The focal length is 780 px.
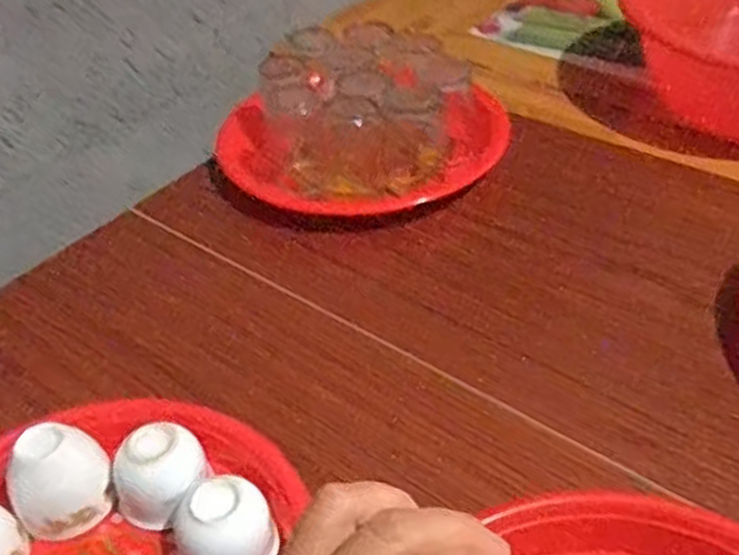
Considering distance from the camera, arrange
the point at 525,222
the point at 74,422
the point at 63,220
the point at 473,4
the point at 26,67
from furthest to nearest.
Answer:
1. the point at 473,4
2. the point at 63,220
3. the point at 26,67
4. the point at 525,222
5. the point at 74,422

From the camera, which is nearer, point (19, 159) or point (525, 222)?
point (525, 222)

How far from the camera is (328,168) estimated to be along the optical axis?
705 mm

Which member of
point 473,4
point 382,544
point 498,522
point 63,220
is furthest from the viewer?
point 473,4

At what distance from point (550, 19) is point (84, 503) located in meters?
0.837

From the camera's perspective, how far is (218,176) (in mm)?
689

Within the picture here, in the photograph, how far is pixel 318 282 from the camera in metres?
0.611

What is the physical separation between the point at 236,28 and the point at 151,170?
0.202 meters

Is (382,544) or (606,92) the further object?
(606,92)

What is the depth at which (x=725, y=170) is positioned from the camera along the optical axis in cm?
74.9

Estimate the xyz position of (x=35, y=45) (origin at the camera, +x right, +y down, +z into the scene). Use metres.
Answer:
(-0.334, -0.232, 0.777)

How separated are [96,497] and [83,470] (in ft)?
0.058

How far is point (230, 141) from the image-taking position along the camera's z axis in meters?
0.726

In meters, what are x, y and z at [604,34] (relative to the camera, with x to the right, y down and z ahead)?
(0.294, -0.304, 0.972)

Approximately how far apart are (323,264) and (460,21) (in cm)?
57.4

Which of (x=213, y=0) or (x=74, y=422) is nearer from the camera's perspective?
(x=74, y=422)

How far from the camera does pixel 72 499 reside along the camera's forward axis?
0.431 m

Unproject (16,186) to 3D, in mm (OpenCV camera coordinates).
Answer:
(-371, -95, 815)

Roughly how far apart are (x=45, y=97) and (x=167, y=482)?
0.533 m

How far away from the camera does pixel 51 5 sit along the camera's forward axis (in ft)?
2.544

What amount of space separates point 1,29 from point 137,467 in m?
0.516

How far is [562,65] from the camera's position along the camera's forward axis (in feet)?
2.938

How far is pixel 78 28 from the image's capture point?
31.74 inches
